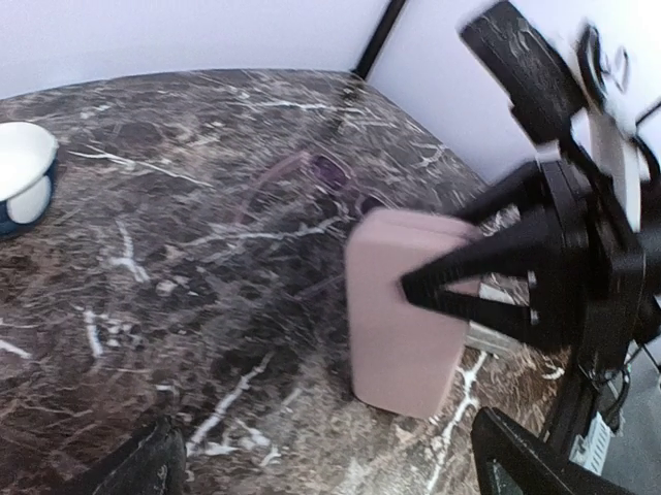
The point at column 567, row 326 vs the point at column 436, row 353: is the first one farther from the camera? Yes or no?
Answer: no
What is the depth value of the point at column 160, row 156 (millimeters)? Say it as you would aloud.
Answer: three hundred fifty-five millimetres
I'm trying to figure out if the point at column 81, row 56 or the point at column 76, row 302 is closer to the camera. Which?
Answer: the point at column 76, row 302
What's the z-distance of the point at column 160, row 232 from the camera (millimeters)? Say it as you would aloud.
Answer: two hundred ninety-four millimetres
need distance the point at column 81, row 56 to the point at column 567, row 326
I need it in millimeters. Say it as you would aloud.
Answer: six hundred six millimetres
Looking at this photo, what's the depth of the point at column 200, row 399 (millimeters)? Say it as you would aloud.
Answer: two hundred nineteen millimetres
Calculate the distance from the point at column 200, row 399 to the point at column 76, row 302. I need it in millimeters. Say it as you would aloud.
Answer: one hundred twenty millimetres
